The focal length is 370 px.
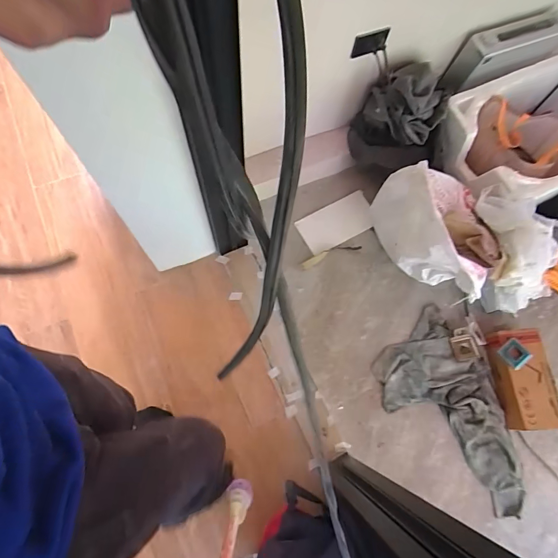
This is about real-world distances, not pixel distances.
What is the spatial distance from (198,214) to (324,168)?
2.341 ft

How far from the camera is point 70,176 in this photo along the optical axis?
137.8cm

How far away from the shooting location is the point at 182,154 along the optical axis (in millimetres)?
824

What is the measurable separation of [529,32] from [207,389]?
1.64 metres

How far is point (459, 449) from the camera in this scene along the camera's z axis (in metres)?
1.30

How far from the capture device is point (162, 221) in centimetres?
108.0

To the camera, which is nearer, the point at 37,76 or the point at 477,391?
the point at 37,76

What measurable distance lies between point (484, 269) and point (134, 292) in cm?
112.0

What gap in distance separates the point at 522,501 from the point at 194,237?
140.3cm

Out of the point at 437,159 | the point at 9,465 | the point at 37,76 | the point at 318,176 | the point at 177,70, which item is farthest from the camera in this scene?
the point at 318,176

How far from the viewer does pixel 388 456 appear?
4.222 feet

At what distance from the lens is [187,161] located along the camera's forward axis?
840mm

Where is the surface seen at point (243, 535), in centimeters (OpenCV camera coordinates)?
(-9.7, 70.9, 102.2)

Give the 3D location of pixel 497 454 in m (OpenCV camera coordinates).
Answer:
(0.763, 0.615, 1.292)

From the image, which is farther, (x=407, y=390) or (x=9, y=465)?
(x=407, y=390)

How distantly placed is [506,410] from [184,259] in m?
1.24

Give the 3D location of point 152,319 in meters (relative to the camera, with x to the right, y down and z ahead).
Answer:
(-0.422, 0.136, 1.235)

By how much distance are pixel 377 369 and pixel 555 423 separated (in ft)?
1.93

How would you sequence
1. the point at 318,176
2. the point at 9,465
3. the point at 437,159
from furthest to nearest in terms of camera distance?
the point at 318,176 > the point at 437,159 > the point at 9,465

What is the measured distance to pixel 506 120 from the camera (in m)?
1.41

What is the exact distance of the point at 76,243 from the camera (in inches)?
51.27

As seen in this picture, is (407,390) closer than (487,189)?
No

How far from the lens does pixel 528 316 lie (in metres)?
1.46
